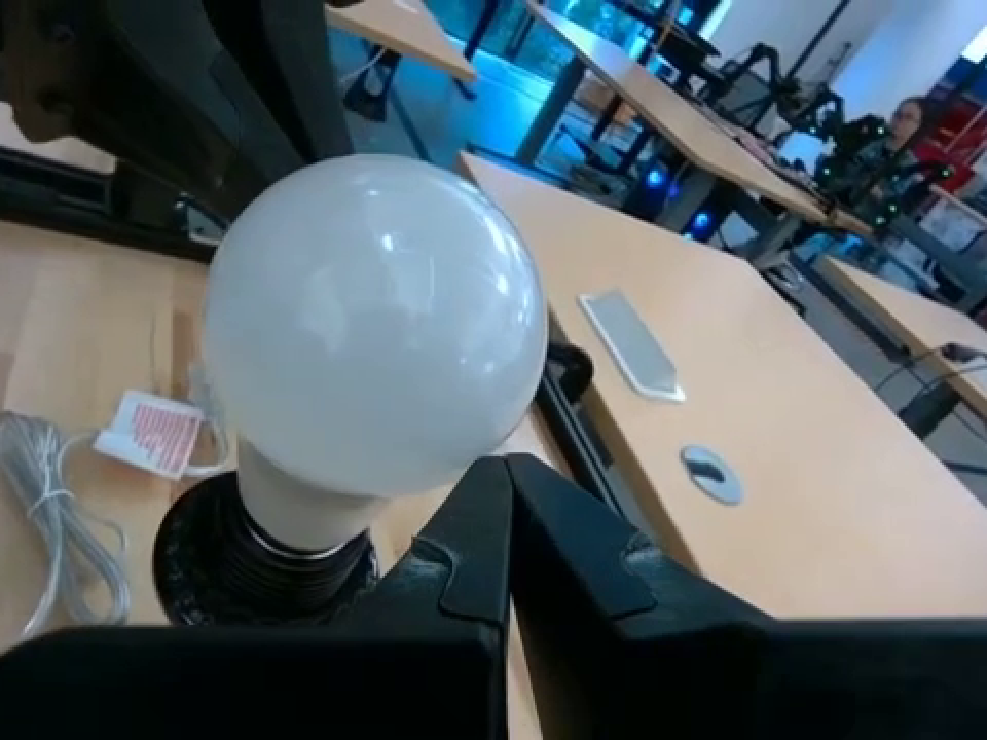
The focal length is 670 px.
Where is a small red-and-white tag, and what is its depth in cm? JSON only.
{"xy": [157, 434], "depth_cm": 40.9}
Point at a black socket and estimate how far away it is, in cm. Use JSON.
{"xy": [260, 553], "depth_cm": 14.2}
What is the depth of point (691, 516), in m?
0.624
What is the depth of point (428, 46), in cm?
159.8
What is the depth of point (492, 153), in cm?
358.2
